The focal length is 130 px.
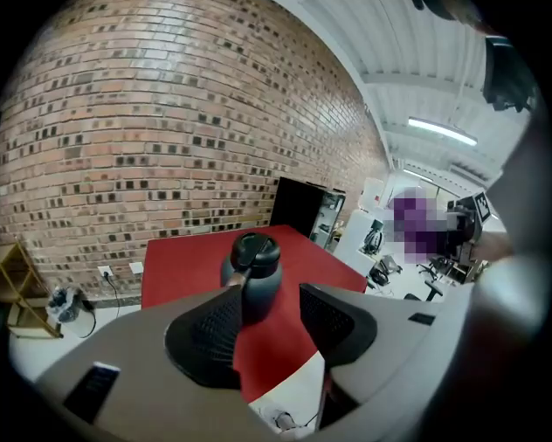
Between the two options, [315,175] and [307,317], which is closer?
[307,317]

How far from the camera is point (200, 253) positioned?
0.453m

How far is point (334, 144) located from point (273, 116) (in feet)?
2.855

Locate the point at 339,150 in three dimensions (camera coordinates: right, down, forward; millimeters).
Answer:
(775, -846, 1392)

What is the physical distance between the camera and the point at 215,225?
0.849m

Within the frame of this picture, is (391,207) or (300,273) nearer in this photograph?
(300,273)

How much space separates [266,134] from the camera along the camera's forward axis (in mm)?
774

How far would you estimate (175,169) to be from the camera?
0.546 meters

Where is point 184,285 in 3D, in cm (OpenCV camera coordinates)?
(-26.6, 19.3, 31.8)

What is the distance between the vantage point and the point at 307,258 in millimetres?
605

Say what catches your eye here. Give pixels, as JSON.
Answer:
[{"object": "kettle", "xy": [255, 276]}]

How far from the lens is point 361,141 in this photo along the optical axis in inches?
66.67

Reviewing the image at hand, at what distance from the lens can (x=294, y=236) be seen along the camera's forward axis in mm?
785

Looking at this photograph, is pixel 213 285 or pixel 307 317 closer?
pixel 307 317

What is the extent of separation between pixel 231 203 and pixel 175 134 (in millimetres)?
530

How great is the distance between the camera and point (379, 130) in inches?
81.33

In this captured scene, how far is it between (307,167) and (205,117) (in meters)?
0.934

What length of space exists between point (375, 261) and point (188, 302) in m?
1.916
